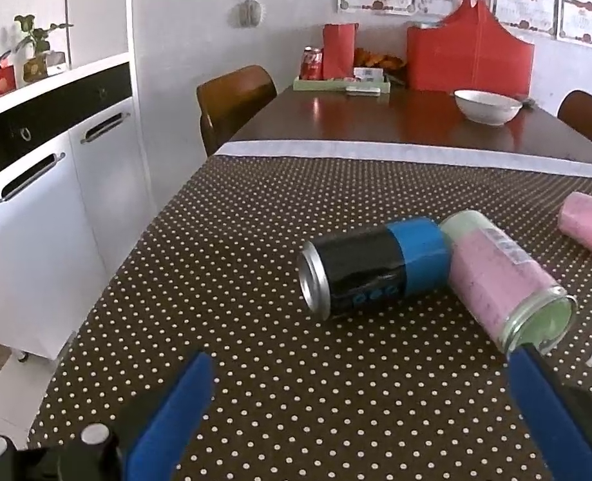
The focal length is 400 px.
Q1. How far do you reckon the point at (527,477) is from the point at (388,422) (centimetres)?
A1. I get 9.9 cm.

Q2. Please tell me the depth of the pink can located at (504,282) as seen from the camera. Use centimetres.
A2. It's roughly 25.6 cm from the lens.

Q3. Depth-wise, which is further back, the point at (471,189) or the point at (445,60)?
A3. The point at (445,60) is further away.

